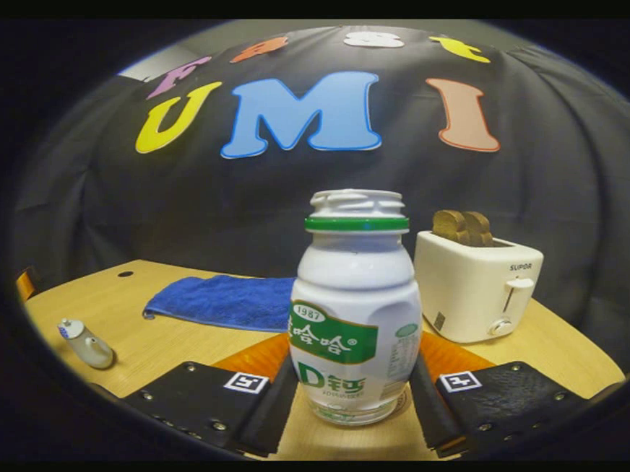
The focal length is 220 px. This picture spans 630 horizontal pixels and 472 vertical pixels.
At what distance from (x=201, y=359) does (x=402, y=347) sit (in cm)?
25.9

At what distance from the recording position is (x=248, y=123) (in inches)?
16.84

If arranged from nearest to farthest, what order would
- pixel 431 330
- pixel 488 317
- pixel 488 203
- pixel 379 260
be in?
pixel 379 260
pixel 488 317
pixel 431 330
pixel 488 203

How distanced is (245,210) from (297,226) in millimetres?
133

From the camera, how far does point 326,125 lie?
15.92 inches

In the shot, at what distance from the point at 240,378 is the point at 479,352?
0.304 metres

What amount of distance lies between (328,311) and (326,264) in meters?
0.020

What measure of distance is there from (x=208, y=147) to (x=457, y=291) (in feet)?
2.026

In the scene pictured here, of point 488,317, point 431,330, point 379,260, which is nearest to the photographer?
point 379,260

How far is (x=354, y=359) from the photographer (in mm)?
74

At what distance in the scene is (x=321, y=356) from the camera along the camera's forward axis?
7.9 centimetres

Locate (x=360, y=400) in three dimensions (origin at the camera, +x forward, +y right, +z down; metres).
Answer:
(0.079, 0.021, 0.097)

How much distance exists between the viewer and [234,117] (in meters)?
0.428

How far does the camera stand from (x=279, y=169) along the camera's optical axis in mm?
445

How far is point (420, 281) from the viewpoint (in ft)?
1.125

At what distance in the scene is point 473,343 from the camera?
209mm

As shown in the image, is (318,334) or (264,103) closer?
(318,334)

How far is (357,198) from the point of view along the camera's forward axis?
81 mm

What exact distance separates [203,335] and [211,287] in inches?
5.43

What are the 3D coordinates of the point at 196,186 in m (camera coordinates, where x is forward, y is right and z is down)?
(0.497, -0.318, -0.156)

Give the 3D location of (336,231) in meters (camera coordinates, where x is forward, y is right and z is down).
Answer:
(0.081, 0.008, -0.002)

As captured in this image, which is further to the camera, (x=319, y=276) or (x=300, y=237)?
(x=300, y=237)

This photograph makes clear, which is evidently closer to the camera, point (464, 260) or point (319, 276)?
point (319, 276)
